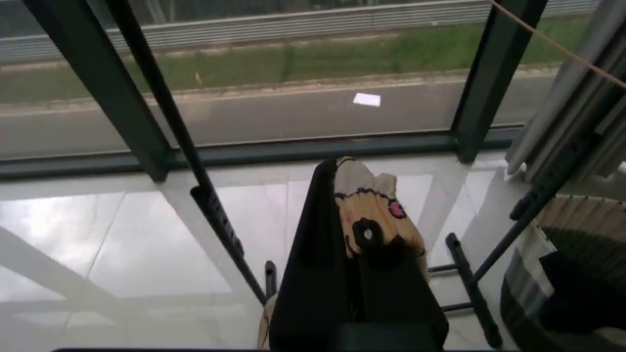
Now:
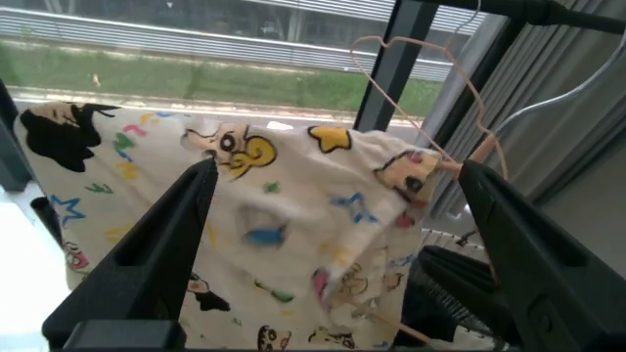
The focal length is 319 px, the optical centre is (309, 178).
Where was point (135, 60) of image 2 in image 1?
[226, 53]
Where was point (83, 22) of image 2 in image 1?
[182, 27]
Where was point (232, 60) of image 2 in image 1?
[314, 36]
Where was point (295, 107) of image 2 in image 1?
[381, 74]
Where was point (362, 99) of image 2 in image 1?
[458, 54]
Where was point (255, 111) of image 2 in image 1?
[340, 85]
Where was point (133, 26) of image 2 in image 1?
[221, 21]
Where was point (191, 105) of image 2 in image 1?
[279, 87]
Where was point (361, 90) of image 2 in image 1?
[455, 44]
